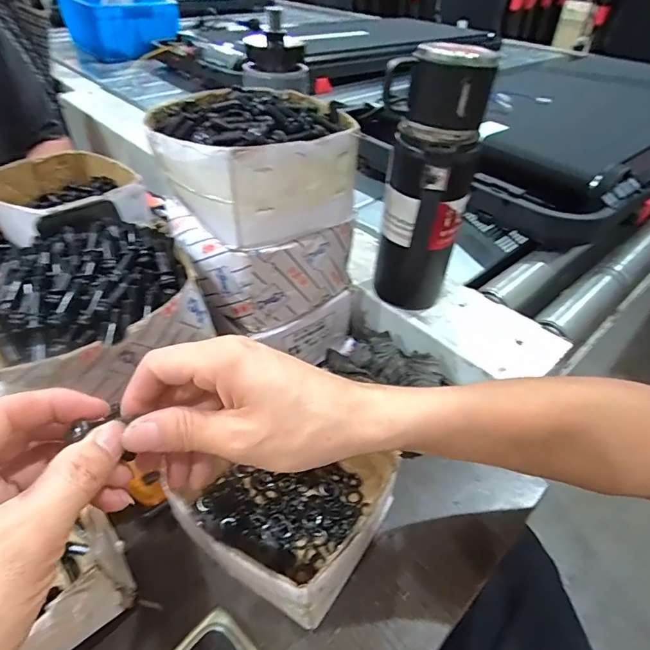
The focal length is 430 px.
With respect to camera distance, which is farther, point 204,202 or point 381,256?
point 381,256

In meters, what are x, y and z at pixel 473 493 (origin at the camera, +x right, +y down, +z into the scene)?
(0.132, 0.150, 0.385)

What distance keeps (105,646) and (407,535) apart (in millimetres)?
230

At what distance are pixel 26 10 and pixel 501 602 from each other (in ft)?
4.60

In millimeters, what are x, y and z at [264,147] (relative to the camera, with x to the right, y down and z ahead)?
(-42, -124, 302)

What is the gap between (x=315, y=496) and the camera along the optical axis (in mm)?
368

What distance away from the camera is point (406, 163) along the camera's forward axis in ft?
1.23

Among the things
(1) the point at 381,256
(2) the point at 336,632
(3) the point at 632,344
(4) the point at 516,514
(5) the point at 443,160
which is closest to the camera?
(2) the point at 336,632

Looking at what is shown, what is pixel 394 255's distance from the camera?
0.43 metres

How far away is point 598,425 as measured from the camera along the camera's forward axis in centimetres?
25.6

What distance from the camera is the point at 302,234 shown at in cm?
36.7

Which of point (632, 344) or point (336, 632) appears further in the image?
point (632, 344)

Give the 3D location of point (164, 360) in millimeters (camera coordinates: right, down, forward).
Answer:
(-85, 18, 227)

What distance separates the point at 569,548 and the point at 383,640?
0.90m

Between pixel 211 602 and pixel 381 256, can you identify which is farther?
pixel 381 256

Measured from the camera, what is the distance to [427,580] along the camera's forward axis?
1.081ft

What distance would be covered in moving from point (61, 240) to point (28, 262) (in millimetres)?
44

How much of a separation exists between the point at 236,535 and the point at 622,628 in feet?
3.24

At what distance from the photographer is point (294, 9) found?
206.7cm

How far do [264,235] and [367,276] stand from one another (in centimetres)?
18.4

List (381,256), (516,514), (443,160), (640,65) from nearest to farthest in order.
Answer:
(443,160) → (516,514) → (381,256) → (640,65)

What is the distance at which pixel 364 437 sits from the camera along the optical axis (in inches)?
8.88

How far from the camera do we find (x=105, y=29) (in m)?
1.15
